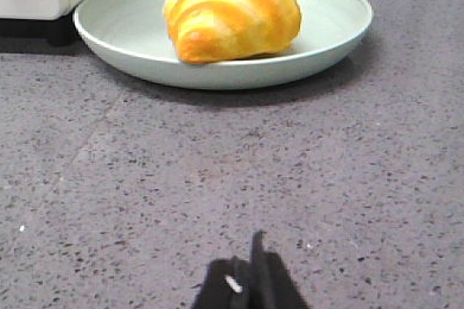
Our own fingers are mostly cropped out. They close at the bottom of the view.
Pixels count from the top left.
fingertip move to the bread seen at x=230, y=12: 0.7 centimeters left / 2.6 centimeters up / 21.7 centimeters forward
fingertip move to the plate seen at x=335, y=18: 6.5 centimeters right / 0.7 centimeters up / 32.2 centimeters forward
